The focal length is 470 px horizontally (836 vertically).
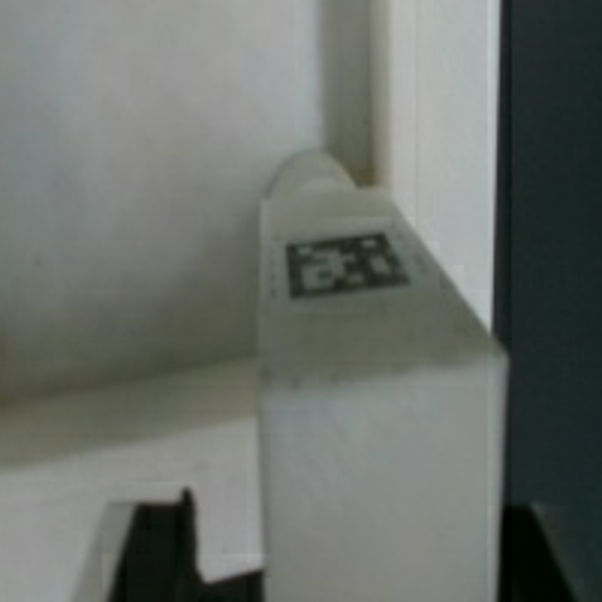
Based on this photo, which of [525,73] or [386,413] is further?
[525,73]

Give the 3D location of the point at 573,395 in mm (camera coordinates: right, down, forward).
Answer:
(96, 19, 170)

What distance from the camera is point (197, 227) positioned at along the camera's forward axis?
0.146 metres

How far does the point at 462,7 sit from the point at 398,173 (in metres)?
0.026

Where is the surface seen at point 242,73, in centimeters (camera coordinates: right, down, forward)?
(-1.7, -3.8, 13.9)

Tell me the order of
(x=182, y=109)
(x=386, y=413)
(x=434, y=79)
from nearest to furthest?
(x=386, y=413)
(x=434, y=79)
(x=182, y=109)

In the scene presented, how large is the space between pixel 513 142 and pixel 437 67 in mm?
49

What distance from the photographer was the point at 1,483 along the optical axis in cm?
13.3

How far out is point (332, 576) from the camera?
65 millimetres

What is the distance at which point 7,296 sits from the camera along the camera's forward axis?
0.146 metres

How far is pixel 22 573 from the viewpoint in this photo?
0.447 ft

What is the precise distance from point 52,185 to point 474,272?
0.121 meters

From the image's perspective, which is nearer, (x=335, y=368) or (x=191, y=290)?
(x=335, y=368)

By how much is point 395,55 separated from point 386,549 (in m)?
0.073

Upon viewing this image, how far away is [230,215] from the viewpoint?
5.76 inches

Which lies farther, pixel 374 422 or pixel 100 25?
pixel 100 25

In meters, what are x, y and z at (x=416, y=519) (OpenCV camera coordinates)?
(0.016, 0.016, 0.064)

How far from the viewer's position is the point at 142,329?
0.151m

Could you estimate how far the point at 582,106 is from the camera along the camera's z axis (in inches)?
5.97

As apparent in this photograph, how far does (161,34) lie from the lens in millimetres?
135

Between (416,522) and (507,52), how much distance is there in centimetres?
11.2

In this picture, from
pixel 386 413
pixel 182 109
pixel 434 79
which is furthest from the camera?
pixel 182 109

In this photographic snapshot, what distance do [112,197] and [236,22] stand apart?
0.155ft
